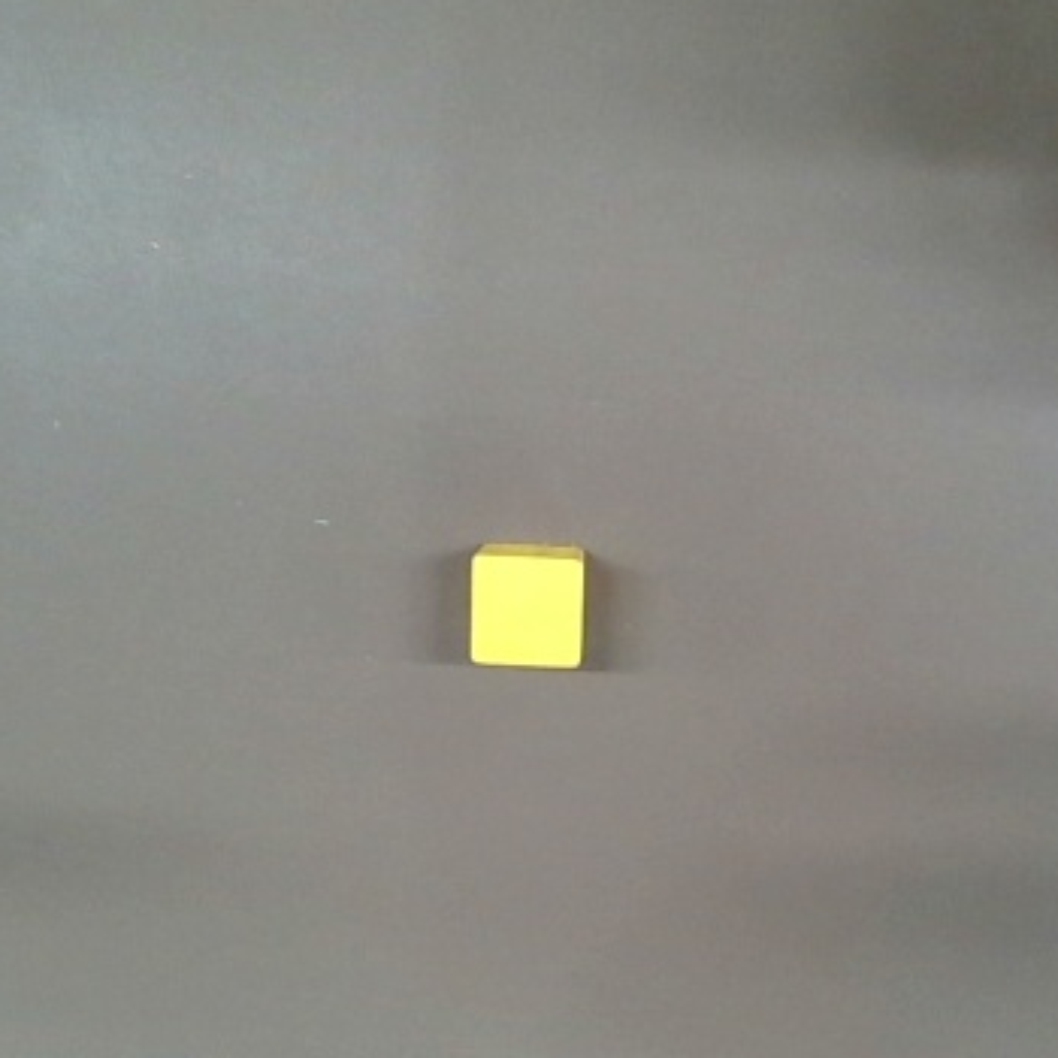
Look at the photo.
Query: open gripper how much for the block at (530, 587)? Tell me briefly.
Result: Around 48 mm, I'd say.
